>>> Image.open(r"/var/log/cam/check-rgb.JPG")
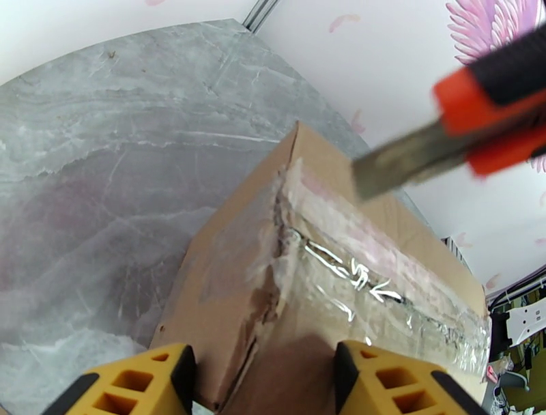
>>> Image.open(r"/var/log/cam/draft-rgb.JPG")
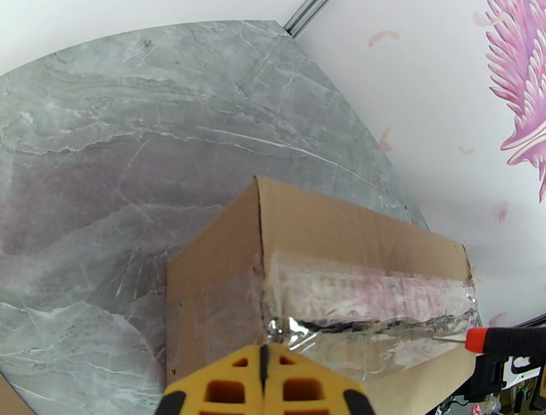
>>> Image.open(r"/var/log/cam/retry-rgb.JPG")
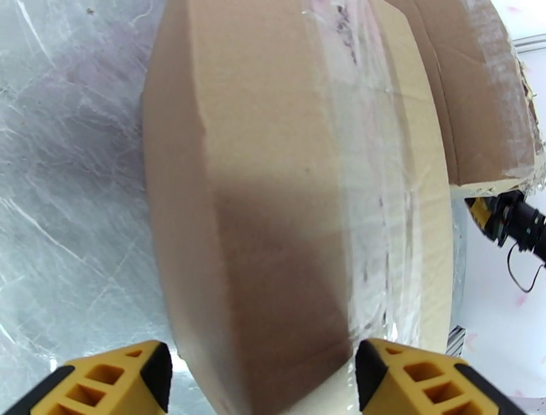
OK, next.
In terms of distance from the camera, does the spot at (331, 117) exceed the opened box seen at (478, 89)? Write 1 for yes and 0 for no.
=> 0
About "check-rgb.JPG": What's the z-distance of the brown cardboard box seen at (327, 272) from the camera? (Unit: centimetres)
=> Approx. 10.6 cm
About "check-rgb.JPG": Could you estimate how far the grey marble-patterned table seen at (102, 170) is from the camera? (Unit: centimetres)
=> Approx. 23.8 cm
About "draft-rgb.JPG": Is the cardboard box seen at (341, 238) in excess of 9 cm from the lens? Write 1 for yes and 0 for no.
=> 1
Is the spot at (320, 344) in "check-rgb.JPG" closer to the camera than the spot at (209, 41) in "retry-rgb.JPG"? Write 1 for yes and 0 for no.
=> 0
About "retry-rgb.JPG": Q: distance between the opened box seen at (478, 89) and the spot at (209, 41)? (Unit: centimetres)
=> Approx. 16.4 cm
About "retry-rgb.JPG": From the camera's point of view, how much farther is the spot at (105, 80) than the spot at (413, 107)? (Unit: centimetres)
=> Approx. 7.3 cm
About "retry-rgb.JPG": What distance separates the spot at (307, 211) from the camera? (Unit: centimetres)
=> Approx. 8.3 cm
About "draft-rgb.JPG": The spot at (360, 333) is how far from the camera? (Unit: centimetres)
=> Approx. 11.2 cm
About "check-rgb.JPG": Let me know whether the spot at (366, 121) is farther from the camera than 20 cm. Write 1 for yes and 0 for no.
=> 1
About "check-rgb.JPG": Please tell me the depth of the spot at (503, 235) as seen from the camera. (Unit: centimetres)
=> Approx. 54.5 cm
